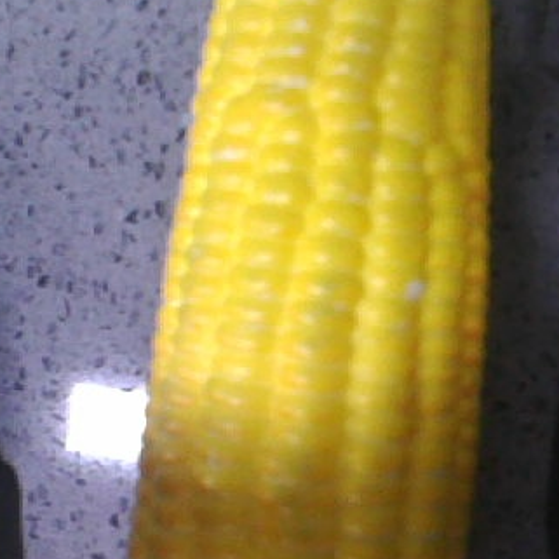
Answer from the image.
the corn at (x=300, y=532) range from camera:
103mm
